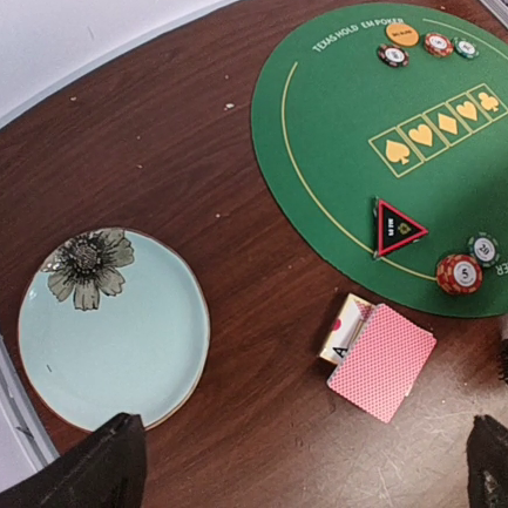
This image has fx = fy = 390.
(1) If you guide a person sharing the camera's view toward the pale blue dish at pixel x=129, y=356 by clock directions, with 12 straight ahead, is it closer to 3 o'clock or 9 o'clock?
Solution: 9 o'clock.
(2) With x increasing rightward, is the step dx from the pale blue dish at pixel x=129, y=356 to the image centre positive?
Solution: Yes.
